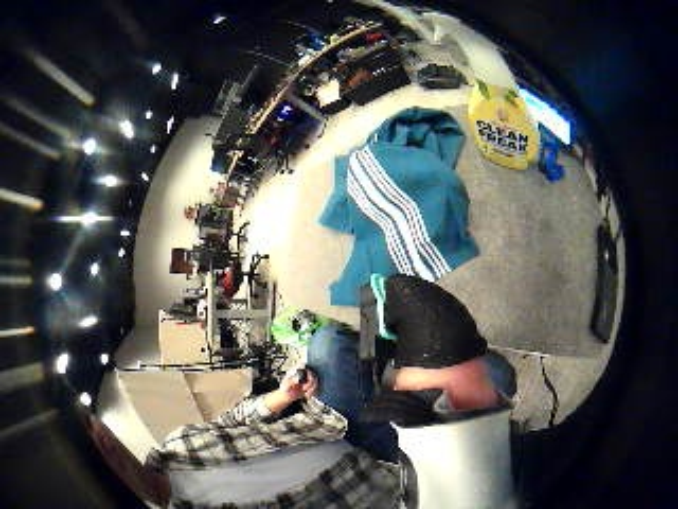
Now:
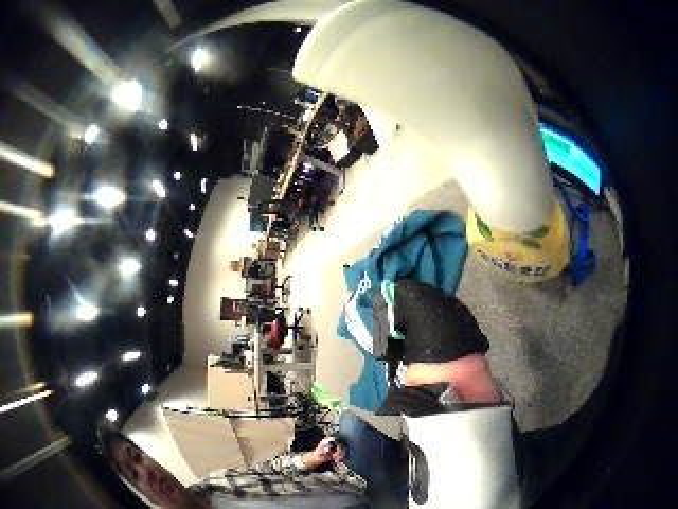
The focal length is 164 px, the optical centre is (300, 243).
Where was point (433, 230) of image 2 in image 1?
[434, 127]
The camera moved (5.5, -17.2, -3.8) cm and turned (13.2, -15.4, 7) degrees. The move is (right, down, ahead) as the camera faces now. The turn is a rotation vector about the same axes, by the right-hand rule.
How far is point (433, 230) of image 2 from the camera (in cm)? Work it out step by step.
Match in image 1: (434, 127)
Lens distortion: too large to triangulate
Depth by eye ≈ 21.0 cm
